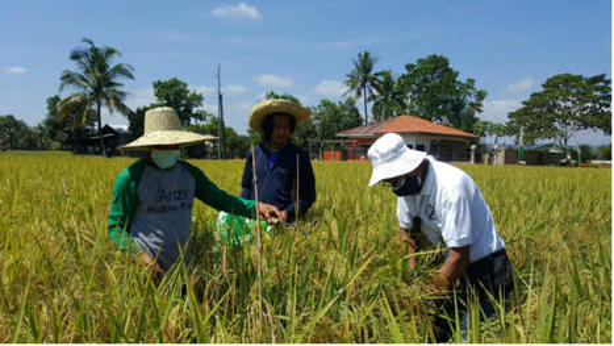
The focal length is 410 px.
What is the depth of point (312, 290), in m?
1.86
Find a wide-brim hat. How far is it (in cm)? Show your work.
Position in the image: (165, 132)
Endpoints: (118, 148), (216, 137)
Span in pixels = √((216 - 118)² + (148 - 137)²) = 99 px
True span ≈ 49.8 cm
Distance from the camera = focal length × true span / span in pixels = 410 × 49.8 / 99 = 206.2 cm
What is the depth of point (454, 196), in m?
1.86
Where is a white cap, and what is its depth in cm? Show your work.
Position in the image: (392, 158)
Endpoints: (371, 163), (424, 151)
Span in pixels = √((424 - 371)² + (163 - 151)²) = 54 px
True span ≈ 25.4 cm
Distance from the camera = focal length × true span / span in pixels = 410 × 25.4 / 54 = 192.9 cm
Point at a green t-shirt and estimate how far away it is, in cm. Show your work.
Position in the image: (163, 208)
Endpoints: (108, 220), (253, 201)
Span in pixels = √((253 - 108)² + (220 - 201)²) = 146 px
True span ≈ 72.5 cm
Distance from the camera = focal length × true span / span in pixels = 410 × 72.5 / 146 = 203.6 cm
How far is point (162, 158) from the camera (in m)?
2.02
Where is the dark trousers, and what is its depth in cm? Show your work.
Position in the image: (475, 288)
Endpoints: (435, 330), (508, 258)
Span in pixels = √((508 - 435)² + (330 - 258)²) = 103 px
True span ≈ 51.0 cm
Distance from the camera = focal length × true span / span in pixels = 410 × 51.0 / 103 = 203.0 cm
